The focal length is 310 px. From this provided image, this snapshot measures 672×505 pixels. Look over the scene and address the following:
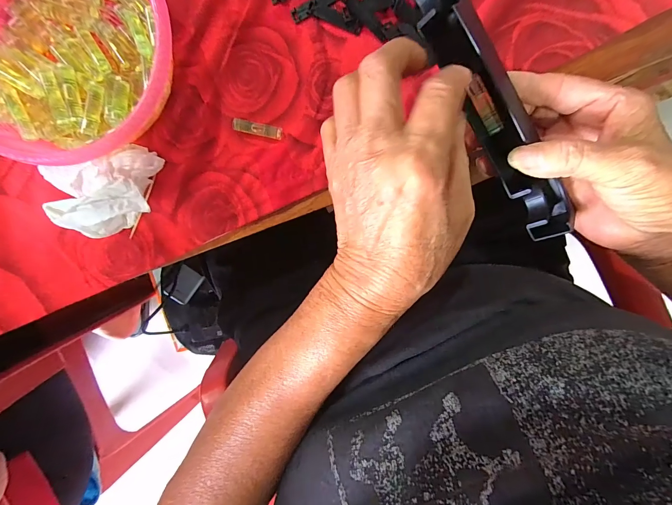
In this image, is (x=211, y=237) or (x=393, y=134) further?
(x=211, y=237)

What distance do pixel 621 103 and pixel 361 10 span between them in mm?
196

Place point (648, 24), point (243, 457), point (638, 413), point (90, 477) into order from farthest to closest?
point (90, 477) → point (648, 24) → point (243, 457) → point (638, 413)

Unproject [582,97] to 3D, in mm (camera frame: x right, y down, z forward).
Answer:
(153, -96, 192)

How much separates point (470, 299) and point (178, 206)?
249 millimetres

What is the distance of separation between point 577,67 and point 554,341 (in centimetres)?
24.6

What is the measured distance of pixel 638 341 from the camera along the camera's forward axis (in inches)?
6.48

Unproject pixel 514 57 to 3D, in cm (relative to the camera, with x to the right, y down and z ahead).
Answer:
(15.1, -16.5, 26.3)

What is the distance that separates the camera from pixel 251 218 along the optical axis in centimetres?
27.4

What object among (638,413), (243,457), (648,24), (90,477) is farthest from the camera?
(90,477)

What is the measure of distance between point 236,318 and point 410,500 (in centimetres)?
26.3

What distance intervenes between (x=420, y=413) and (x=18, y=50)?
388mm

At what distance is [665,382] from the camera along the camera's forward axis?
6.00 inches

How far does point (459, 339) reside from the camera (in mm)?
207

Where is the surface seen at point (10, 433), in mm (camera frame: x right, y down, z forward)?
(-371, 206, 353)

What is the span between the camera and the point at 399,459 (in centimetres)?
16.5

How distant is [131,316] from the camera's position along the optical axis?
688 millimetres

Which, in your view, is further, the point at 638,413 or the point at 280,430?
the point at 280,430

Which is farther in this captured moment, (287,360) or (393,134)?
(287,360)

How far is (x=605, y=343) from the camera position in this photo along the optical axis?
166 mm

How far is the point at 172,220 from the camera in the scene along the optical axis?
26.8 centimetres

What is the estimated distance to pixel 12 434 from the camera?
1.163ft

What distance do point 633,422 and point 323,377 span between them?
15.0 centimetres
